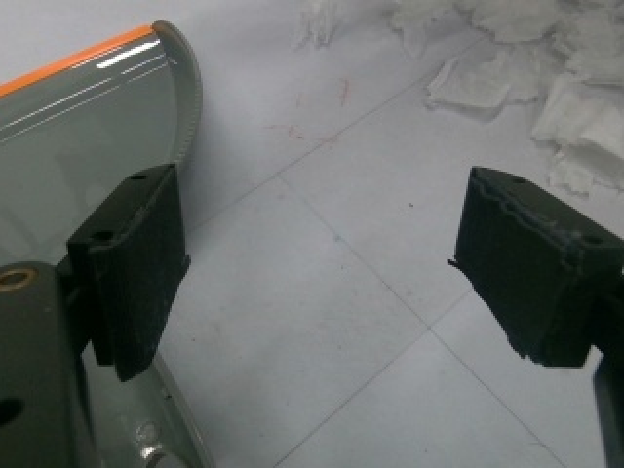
Input: distance camera pixel column 30, row 57
Measure in cm. Number only.
Output: 23.0
Input: Pixel column 4, row 164 — depth (cm)? Number only.
Output: 19.2
Input: is pixel column 504, row 336 more distant from the lens than pixel column 34, row 195
Output: No.
Input: What's the camera depth reading for pixel column 396, row 420 (cm)? Number only.
Output: 14.0
Input: How far off is pixel column 30, row 57 from pixel column 504, row 336 (cm)? Number only.
Output: 27.6
